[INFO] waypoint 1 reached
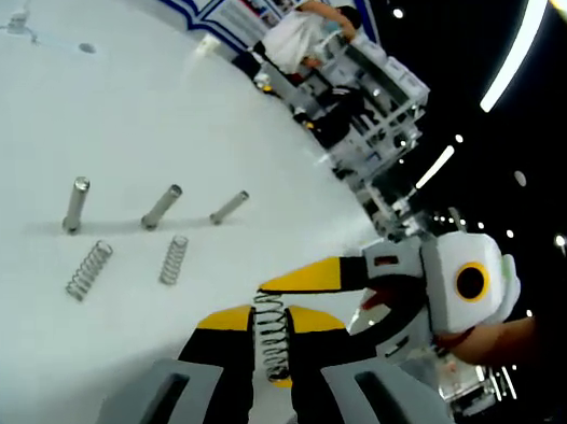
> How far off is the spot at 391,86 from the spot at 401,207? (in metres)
4.46 m
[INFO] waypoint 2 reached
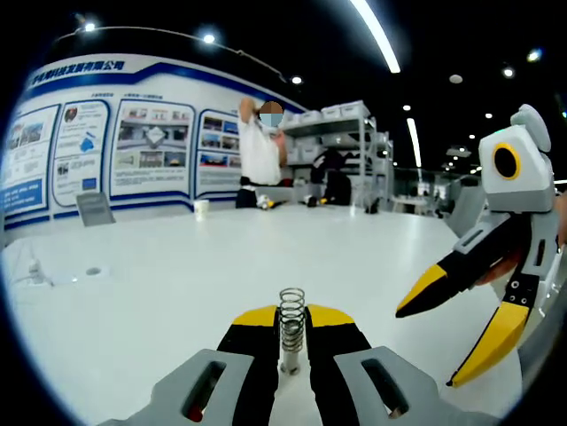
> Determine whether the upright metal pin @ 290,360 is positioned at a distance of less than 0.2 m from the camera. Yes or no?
Yes
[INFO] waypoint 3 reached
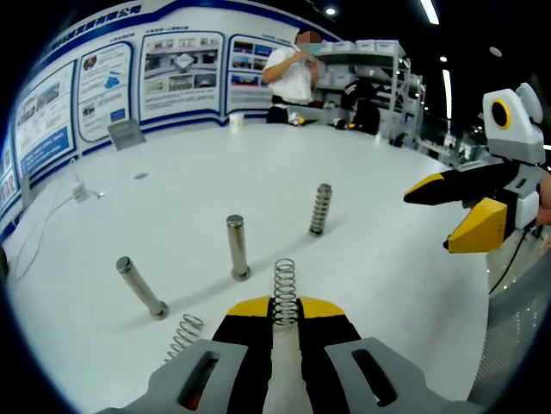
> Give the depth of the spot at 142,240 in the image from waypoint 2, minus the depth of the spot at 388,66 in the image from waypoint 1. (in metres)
-1.56 m
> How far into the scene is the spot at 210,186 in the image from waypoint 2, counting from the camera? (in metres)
2.15 m
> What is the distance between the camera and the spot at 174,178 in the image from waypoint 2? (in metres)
1.77 m
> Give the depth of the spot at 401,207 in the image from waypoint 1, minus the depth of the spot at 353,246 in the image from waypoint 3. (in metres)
5.60 m
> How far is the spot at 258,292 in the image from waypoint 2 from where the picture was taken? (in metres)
0.25 m
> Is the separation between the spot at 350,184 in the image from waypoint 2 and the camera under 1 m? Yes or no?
No
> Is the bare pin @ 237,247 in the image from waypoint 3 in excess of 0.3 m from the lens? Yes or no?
No
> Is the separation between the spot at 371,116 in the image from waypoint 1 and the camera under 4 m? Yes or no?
Yes
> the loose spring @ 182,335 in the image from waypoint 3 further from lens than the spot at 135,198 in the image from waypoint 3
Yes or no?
No
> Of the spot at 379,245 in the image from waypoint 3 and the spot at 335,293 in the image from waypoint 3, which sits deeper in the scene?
The spot at 379,245 in the image from waypoint 3
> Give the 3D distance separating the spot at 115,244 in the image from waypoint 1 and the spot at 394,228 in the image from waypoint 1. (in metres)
6.70 m
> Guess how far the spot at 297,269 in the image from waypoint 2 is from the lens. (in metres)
0.34 m
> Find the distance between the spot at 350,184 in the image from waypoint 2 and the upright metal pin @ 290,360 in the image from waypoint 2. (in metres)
2.43 m
